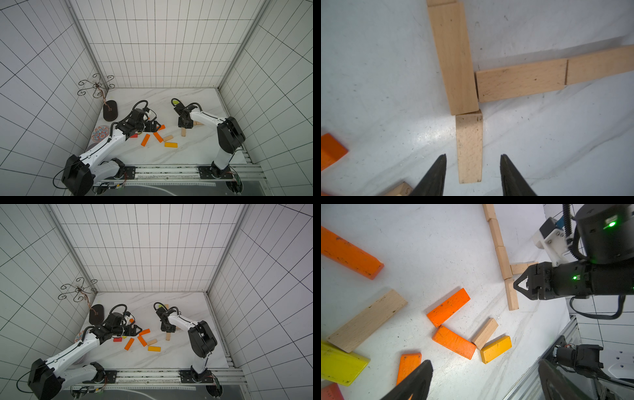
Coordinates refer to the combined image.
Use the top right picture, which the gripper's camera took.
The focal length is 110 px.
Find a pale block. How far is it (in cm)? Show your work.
Location: (468, 145)
Endpoints: (457, 147), (482, 146)
Span in the image = sqrt((482 - 457)^2 + (147 - 146)^2) = 25 px
Real span ≈ 2.8 cm
Depth = focal length * real span / span in the image = 110 * 2.8 / 25 = 12.3 cm
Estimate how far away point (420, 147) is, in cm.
13.1
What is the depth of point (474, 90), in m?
0.103
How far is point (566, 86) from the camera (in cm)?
12.6
